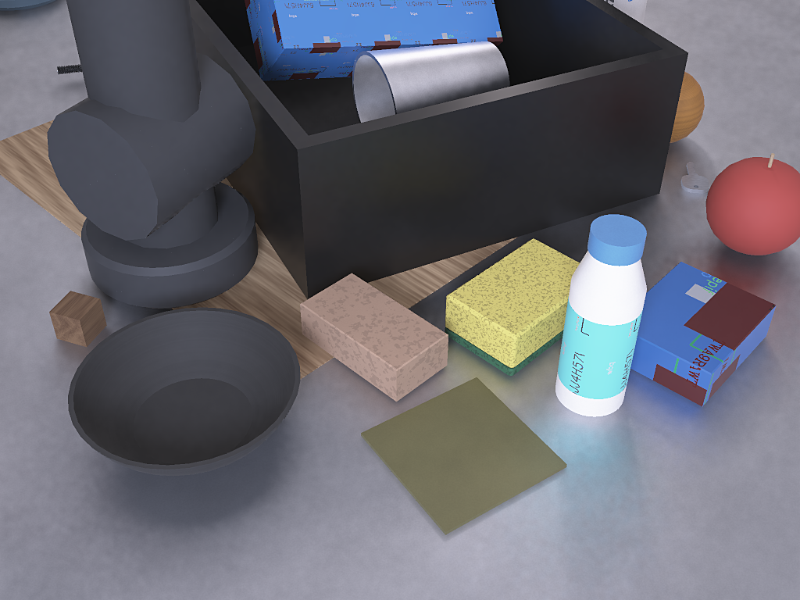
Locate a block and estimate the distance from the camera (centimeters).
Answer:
(78, 319), 62.7 centimeters

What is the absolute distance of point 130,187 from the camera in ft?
2.000

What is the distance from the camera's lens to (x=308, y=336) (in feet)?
2.114

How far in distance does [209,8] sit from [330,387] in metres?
0.480

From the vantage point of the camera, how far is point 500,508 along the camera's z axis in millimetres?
542

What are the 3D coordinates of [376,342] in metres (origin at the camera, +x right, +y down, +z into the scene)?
(-0.015, 0.026, 0.604)

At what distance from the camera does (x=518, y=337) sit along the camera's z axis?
60.2 centimetres

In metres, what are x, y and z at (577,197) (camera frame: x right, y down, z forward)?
(0.133, -0.077, 0.740)

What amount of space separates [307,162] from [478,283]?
135 mm

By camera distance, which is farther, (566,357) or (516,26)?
(516,26)

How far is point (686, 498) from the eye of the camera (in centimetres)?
54.8

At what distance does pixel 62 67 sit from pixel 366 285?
0.450 meters

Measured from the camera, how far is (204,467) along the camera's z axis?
20.58 inches

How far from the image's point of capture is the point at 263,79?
0.808m

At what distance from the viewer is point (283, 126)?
0.622 meters

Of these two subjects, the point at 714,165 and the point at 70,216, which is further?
the point at 714,165

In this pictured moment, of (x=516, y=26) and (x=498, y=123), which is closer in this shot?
(x=498, y=123)

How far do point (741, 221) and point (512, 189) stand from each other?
160 millimetres

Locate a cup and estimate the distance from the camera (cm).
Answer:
(424, 76), 76.9 cm
